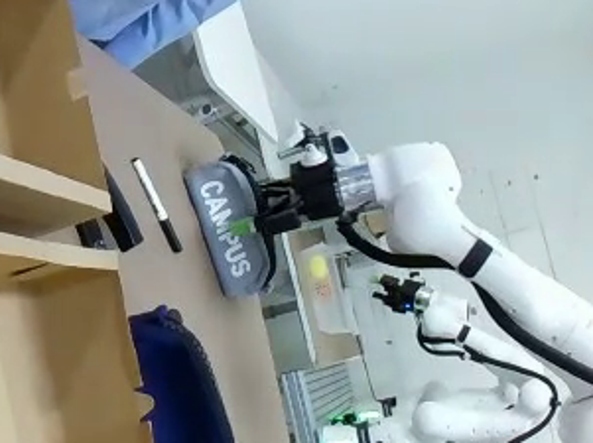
**Question:** what is distance of the box seen at 65,398 to the camera
**Answer:** 0.55 m

**Question:** depth from camera for the point at 127,337
**Answer:** 0.54 m

**Question:** Determine the distance from the box seen at 65,398 to the point at 127,337.
**Answer:** 0.08 m

**Question:** Compute the depth of the point at 361,38 in camera coordinates.
**Answer:** 3.12 m

**Question:** Which of the point at 418,430 and the point at 308,184 is at the greater distance from the camera?
**Answer:** The point at 418,430

**Question:** At what distance from the camera does the point at 276,160 appear?
**Answer:** 2.18 m

